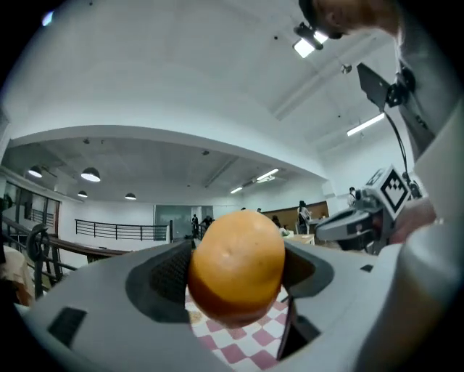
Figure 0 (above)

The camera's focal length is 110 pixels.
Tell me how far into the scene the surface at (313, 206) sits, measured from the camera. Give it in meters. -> Around 4.02 m.
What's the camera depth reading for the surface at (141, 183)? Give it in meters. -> Around 4.86 m.
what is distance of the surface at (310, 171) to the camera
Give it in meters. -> Around 2.49 m.
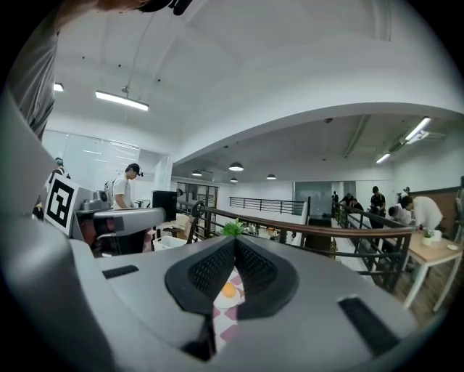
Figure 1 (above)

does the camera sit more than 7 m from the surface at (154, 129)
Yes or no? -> No.
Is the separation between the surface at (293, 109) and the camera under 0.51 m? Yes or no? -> No.
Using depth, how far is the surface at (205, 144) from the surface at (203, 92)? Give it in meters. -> Around 1.55 m.
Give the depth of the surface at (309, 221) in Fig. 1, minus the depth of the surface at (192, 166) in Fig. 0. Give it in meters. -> 1.13 m.
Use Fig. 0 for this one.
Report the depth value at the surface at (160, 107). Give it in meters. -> Around 1.00 m.
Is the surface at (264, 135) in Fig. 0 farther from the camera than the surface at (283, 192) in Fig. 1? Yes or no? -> No.
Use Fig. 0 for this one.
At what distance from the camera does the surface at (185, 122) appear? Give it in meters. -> Around 1.13 m.
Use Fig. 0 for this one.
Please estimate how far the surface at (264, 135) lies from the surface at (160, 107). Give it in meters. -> Around 1.67 m.
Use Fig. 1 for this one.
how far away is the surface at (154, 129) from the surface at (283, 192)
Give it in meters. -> Around 7.07 m.
